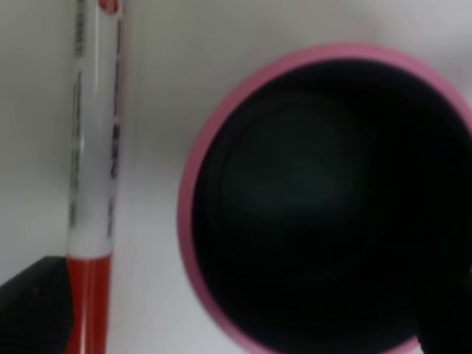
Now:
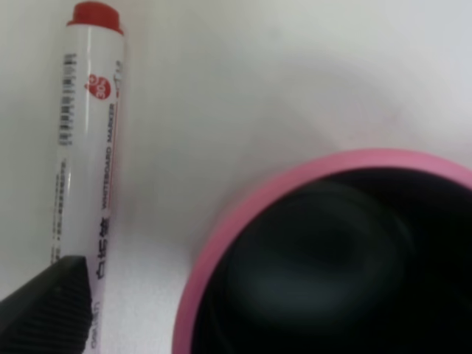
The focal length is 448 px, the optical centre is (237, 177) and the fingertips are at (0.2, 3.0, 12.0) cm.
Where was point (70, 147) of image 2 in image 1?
[85, 58]
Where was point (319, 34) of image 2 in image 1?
out of view
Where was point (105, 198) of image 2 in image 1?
[115, 106]
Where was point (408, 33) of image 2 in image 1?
out of view
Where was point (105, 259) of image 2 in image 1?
[117, 161]
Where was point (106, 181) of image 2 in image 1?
[116, 92]
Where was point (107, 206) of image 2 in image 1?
[117, 114]
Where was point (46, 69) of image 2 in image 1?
out of view
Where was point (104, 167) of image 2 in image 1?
[114, 78]
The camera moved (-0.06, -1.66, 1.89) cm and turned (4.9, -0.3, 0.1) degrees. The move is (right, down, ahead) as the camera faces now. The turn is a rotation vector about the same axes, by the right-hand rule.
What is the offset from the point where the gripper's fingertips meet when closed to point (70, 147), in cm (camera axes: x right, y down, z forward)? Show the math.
Match in image 1: (85, 58)
Lens distortion: small
Corrected for the turn = (85, 58) rotated by (-4.9, 0.3, -0.1) degrees = (90, 99)
Shift in y = 99 - 147 = -48 px
Pixels from centre = 99 - 177 = -78 px
Depth = (focal length · move down - pixels from centre · move ahead) / shift = (448 · (-1.66) - (-78) · 1.89) / (-48) = (-743.68 - (-147.42)) / (-48) = -596.26 / (-48) = 12.4 cm
Right of the camera = (x - centre x) · depth / focal length = (70 - 237) · 12.4 / 448 = -4.6 cm
Down from the camera = (y - centre y) · depth / focal length = (147 - 177) · 12.4 / 448 = -0.8 cm
From the fingertips = (right, down, depth) - fingertips = (-4.6, -0.8, 12.4) - (0.2, 3.0, 12.0) = (-4.8, -3.8, 0.4) cm
Between the fingers? no
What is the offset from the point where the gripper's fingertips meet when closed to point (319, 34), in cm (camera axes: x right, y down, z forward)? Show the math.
Match in image 1: out of view, so can't triangulate
Depth by eye ≈ 14.7 cm
Right of the camera = (x - centre x) · depth / focal length = (319 - 237) · 14.7 / 448 = 2.7 cm
Down from the camera = (y - centre y) · depth / focal length = (34 - 177) · 14.7 / 448 = -4.7 cm
From the fingertips = (right, down, depth) - fingertips = (2.7, -4.7, 14.7) - (0.2, 3.0, 12.0) = (2.5, -7.7, 2.7) cm
Between the fingers? no
